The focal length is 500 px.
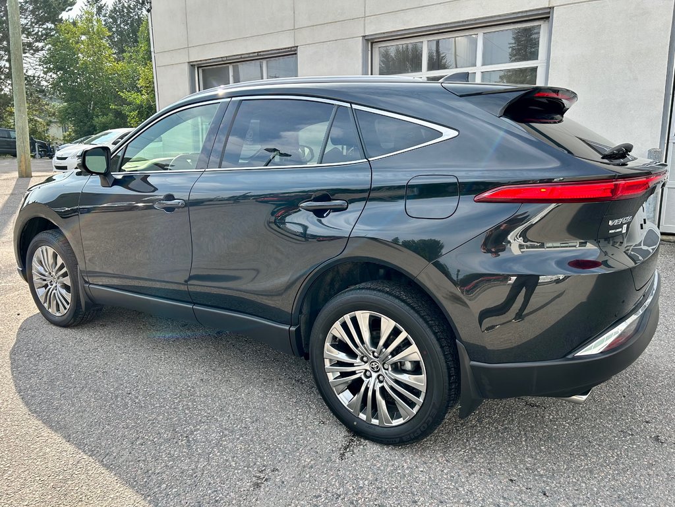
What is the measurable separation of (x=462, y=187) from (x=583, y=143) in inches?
22.7

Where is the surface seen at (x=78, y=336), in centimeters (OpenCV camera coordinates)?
(-199, 64, 387)

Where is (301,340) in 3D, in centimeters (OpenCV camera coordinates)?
(-19, 47, 272)

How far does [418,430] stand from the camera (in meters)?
2.31

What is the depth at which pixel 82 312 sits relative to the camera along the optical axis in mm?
3900

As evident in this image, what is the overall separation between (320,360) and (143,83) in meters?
27.7

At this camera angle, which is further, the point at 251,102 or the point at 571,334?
the point at 251,102

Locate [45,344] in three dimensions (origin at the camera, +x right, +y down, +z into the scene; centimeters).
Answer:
(-215, 67, 370)

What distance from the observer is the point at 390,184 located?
7.49ft

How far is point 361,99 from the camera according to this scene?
2.50 meters

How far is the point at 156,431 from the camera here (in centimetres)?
260

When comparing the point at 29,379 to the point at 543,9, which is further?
the point at 543,9

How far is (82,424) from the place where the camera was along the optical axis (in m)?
2.67

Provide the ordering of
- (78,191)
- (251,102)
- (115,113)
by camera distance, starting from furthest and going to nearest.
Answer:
1. (115,113)
2. (78,191)
3. (251,102)

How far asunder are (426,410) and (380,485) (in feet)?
1.24

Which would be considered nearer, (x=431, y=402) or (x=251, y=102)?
(x=431, y=402)

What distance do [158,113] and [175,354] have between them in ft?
5.53

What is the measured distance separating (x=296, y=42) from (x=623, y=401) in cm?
874

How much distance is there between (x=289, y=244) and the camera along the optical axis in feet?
8.46

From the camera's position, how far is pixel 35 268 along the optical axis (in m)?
4.05

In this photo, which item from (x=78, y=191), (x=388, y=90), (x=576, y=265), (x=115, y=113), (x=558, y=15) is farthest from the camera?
(x=115, y=113)

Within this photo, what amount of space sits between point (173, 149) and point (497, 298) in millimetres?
2318

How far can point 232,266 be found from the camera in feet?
9.36
